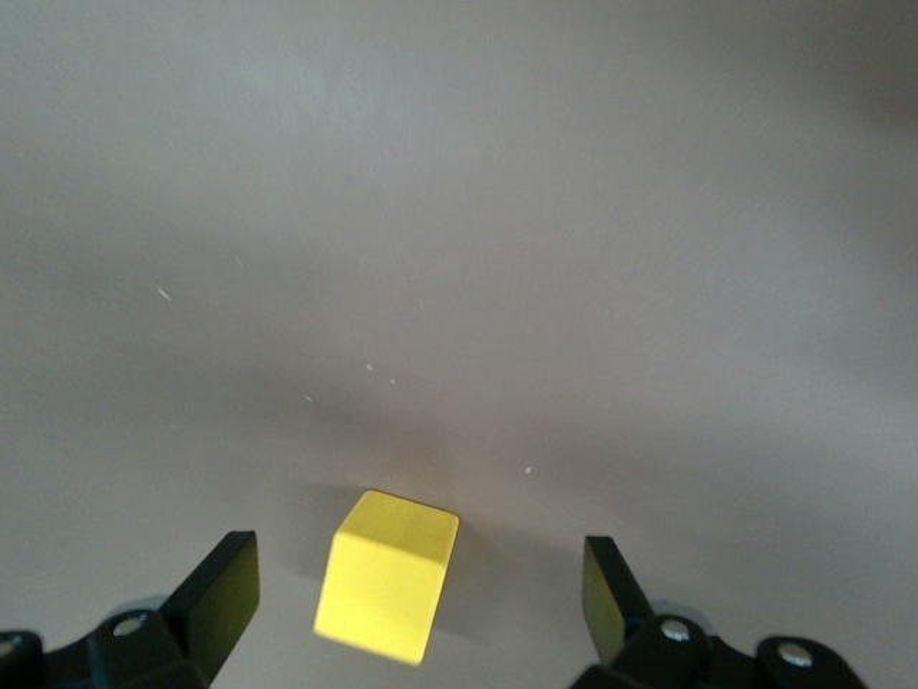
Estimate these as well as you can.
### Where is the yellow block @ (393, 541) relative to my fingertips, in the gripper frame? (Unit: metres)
Left 0.018m / down 0.031m / forward 0.069m

